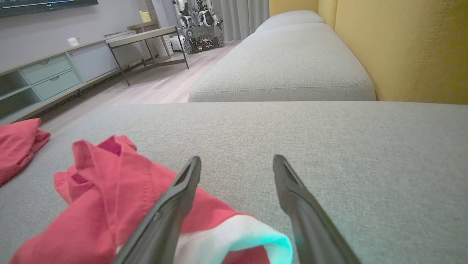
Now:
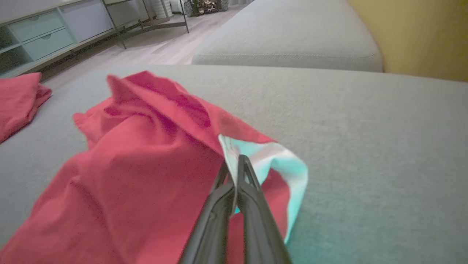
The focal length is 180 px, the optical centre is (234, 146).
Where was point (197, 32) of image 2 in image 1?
[196, 67]
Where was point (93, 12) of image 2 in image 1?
[99, 54]
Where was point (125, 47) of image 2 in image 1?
[129, 84]
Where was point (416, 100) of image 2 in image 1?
[412, 131]
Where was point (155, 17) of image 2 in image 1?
[157, 56]
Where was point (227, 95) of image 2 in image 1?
[218, 135]
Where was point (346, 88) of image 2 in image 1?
[337, 122]
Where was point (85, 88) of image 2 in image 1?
[81, 132]
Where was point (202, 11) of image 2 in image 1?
[200, 48]
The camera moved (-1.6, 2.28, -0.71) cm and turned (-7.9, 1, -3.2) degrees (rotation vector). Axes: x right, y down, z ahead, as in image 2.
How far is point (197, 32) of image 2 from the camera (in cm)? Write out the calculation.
Match in image 1: (196, 67)
Lens distortion: small
With the camera's turn undone = (196, 67) rotated by (7.9, -1, 3.2) degrees = (195, 33)
Shift in x = 195 - 197 = -2 px, too small to triangulate
Depth by eye ≈ 205.6 cm
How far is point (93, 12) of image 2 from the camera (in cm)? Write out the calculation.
Match in image 1: (99, 54)
Lens distortion: too large to triangulate
Depth by eye ≈ 183.9 cm
